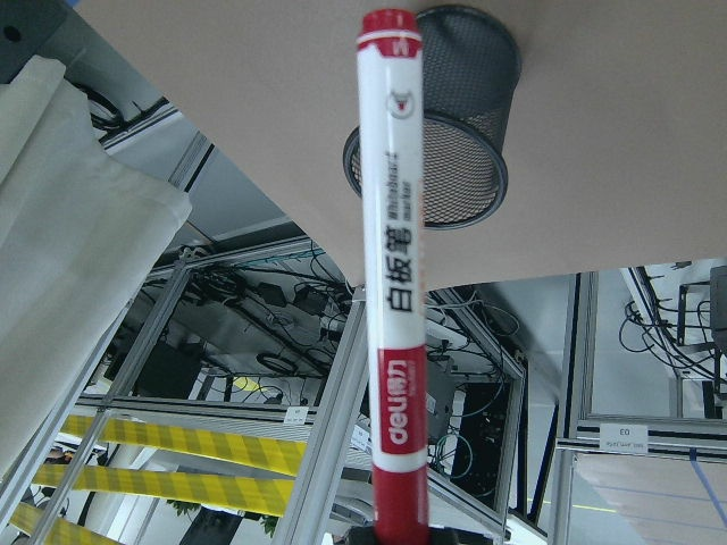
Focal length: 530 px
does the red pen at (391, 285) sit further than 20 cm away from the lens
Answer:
no
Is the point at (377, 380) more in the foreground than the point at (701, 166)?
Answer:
yes
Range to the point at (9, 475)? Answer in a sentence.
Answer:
The camera sees the point at (9, 475) at a depth of 89.6 cm.
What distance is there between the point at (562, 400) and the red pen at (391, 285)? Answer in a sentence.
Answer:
The segment joining the point at (562, 400) and the red pen at (391, 285) has a length of 106.3 cm.
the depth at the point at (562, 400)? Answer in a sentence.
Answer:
The range from the camera to the point at (562, 400) is 107.0 cm.
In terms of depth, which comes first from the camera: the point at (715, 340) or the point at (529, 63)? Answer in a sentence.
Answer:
Checking the point at (715, 340) against the point at (529, 63), the one with less depth is the point at (529, 63).
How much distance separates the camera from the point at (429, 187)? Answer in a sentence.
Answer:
Measured from the camera, the point at (429, 187) is 32.8 cm away.
